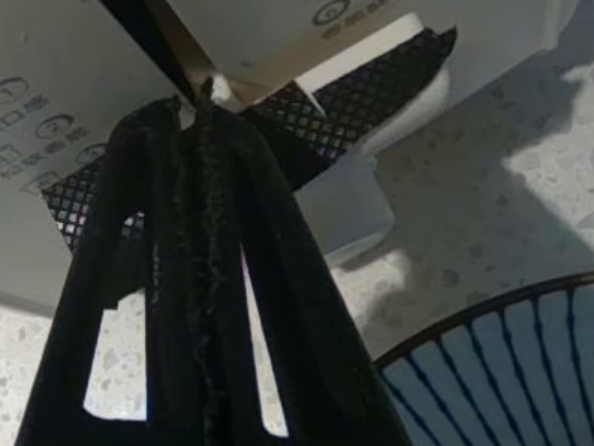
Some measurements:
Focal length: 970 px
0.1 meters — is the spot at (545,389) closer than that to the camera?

nope

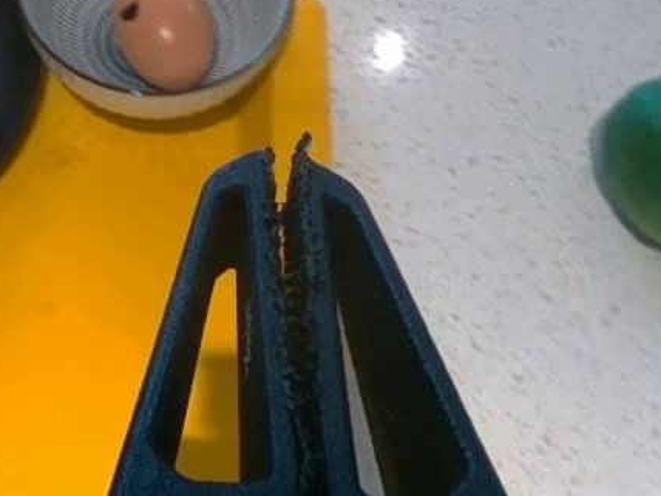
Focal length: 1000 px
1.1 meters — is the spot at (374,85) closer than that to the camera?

yep

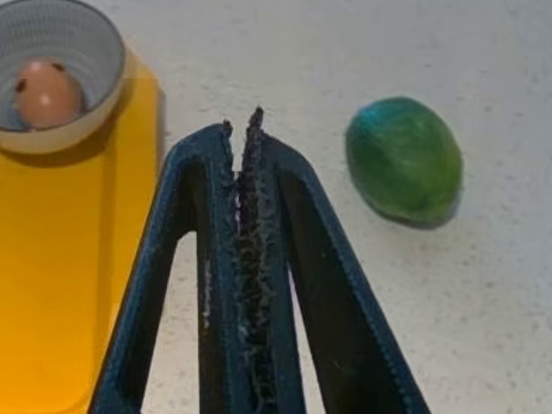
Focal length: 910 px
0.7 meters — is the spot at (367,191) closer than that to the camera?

yep

